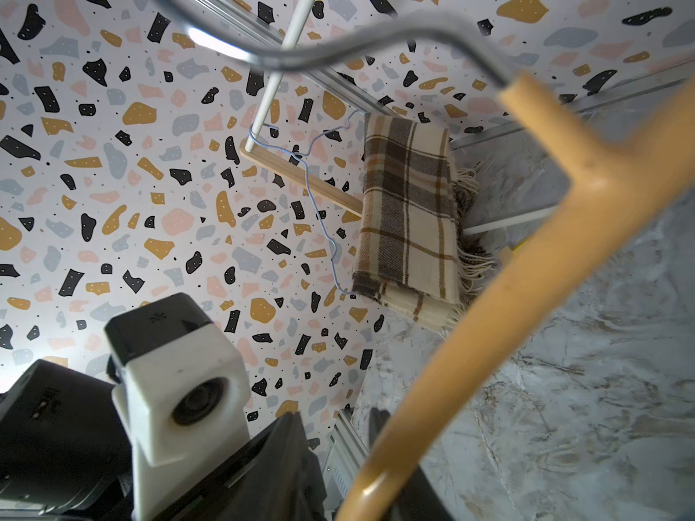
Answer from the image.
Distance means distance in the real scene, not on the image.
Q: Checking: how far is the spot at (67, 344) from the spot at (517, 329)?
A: From the spot at (67, 344) to the spot at (517, 329) it is 79.1 cm.
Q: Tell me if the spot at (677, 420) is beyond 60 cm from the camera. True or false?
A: False.
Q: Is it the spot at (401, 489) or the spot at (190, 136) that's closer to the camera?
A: Out of the spot at (401, 489) and the spot at (190, 136), closest to the camera is the spot at (401, 489).
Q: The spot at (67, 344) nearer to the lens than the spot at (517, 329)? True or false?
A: False.
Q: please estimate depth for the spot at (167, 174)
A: The spot at (167, 174) sits 60.0 cm from the camera.
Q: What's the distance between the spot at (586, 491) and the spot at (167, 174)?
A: The straight-line distance between the spot at (586, 491) and the spot at (167, 174) is 80.9 cm.
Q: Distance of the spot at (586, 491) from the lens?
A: Judging by eye, the spot at (586, 491) is 34.0 cm from the camera.
